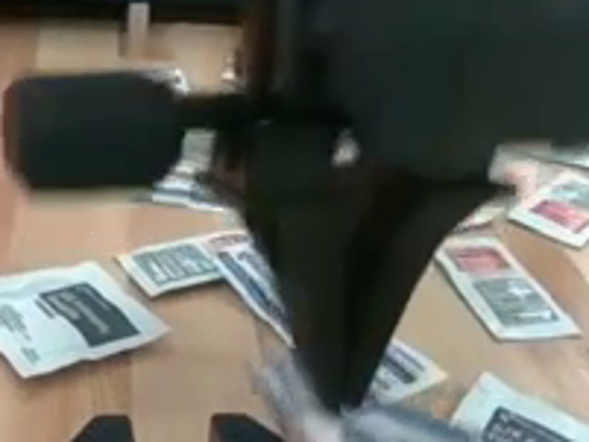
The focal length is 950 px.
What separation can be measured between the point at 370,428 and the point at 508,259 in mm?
128

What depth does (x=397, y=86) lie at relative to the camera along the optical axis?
0.200 meters

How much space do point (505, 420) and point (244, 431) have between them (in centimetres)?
22.9

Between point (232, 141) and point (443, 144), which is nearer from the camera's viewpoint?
point (443, 144)

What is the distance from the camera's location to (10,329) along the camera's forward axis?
30.7cm

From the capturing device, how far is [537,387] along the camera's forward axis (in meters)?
0.333

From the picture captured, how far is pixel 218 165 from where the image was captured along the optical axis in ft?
0.829

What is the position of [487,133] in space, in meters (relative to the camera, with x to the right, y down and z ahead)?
(0.038, -0.017, 0.207)

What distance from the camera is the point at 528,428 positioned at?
31.2 centimetres

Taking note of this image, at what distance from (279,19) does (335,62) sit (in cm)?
2.5

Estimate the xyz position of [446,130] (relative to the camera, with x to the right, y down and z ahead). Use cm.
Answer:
(2.9, -1.8, 20.5)

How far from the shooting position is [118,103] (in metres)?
0.232

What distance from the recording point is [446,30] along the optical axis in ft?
0.645

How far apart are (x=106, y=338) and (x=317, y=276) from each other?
0.088 metres

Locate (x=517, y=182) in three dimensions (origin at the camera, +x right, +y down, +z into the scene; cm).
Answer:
(9.7, -1.6, 46.0)

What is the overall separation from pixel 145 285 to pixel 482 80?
173 millimetres

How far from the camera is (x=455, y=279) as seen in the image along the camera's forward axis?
0.381m

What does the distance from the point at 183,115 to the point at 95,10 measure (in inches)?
13.55

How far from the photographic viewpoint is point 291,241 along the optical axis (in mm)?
258
